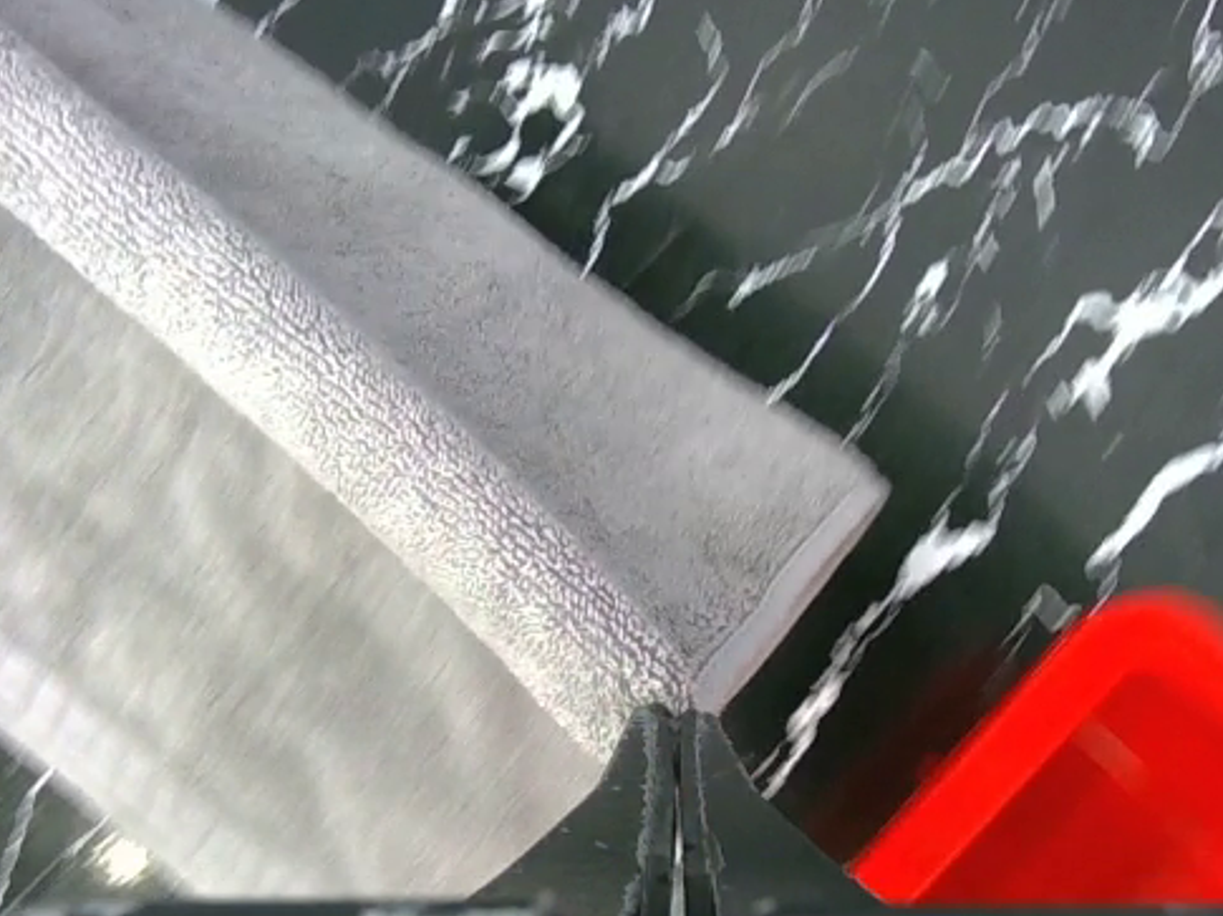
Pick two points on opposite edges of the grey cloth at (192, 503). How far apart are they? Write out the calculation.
True size ≈ 22.1 cm
Opposite edges: (23, 742), (437, 160)
Size in pixels = √((437 - 23)² + (742 - 160)²) = 714 px
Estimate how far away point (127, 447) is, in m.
0.308
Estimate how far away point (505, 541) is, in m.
0.157
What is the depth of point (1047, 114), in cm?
30.4
